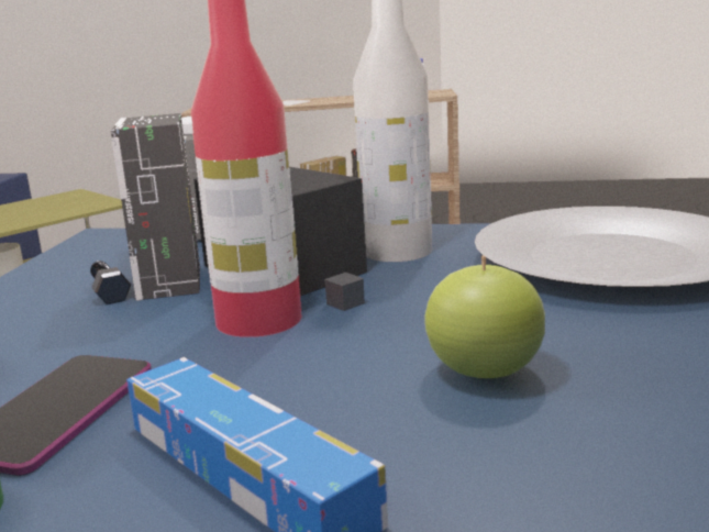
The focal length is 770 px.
camera-to-bolt @ (x=109, y=283) distance: 73.0 cm
the box @ (x=261, y=455)/the plate @ (x=621, y=245) farther from lens: the plate
depth at the spot at pixel (x=512, y=374): 55.7 cm
nearest pick (the spot at pixel (x=117, y=368), the spot at pixel (x=66, y=489)): the spot at pixel (x=66, y=489)
